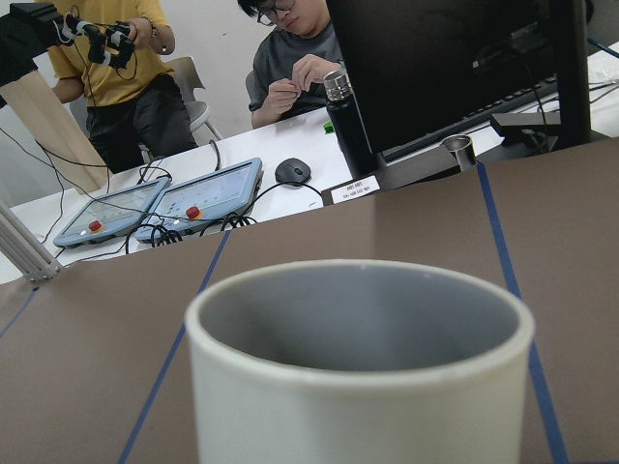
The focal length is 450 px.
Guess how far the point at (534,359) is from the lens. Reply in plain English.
The depth of the point at (534,359) is 37.4 cm.
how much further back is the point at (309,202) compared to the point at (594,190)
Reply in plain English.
How much farther the point at (309,202) is than the point at (594,190) from the camera: 42.6 cm.
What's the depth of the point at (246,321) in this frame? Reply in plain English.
The point at (246,321) appears at a camera distance of 13.6 cm.
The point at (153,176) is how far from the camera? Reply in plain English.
The image puts the point at (153,176) at a depth of 139.4 cm.
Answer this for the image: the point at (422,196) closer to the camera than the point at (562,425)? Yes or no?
no
